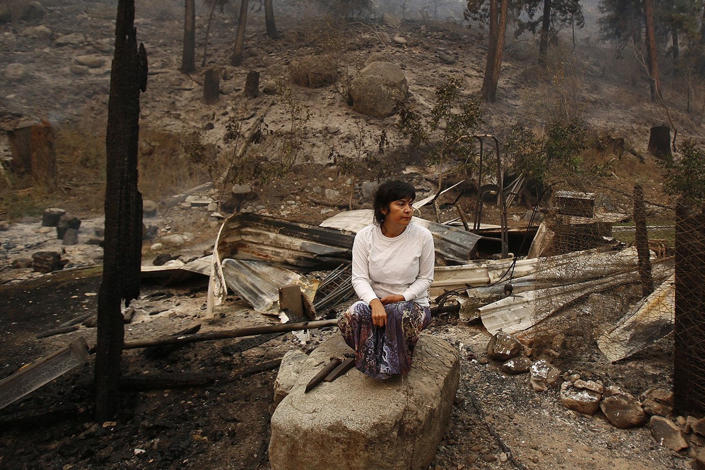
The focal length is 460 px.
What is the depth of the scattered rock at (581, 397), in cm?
346.3
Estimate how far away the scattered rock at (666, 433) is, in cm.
300.4
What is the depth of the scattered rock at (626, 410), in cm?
325.0
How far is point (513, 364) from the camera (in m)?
4.078
